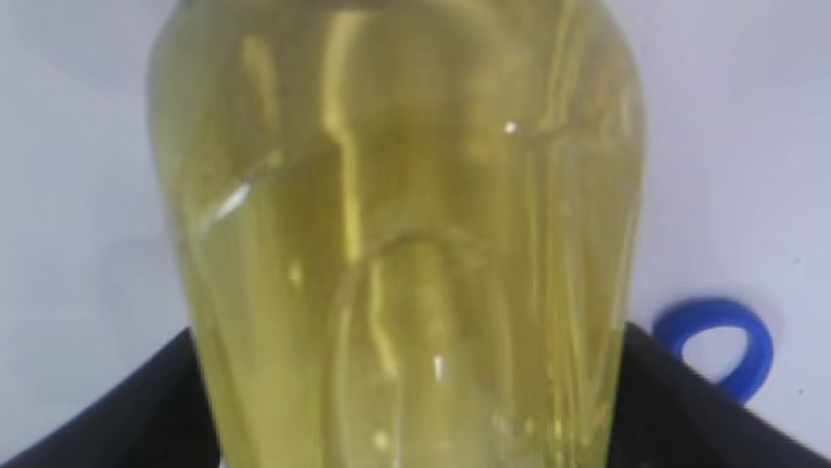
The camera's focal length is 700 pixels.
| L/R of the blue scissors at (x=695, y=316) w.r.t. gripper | Right. |
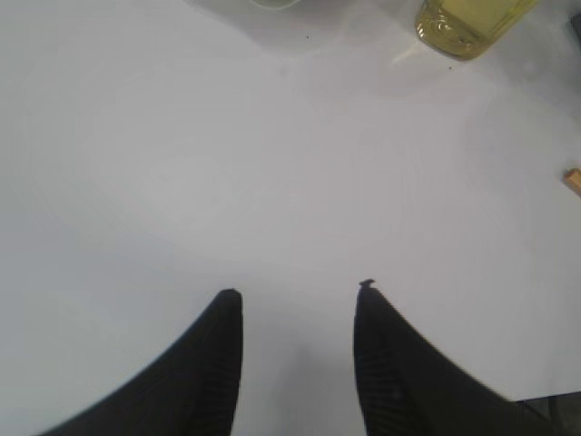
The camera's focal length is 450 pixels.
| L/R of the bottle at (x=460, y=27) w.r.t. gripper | Right. |
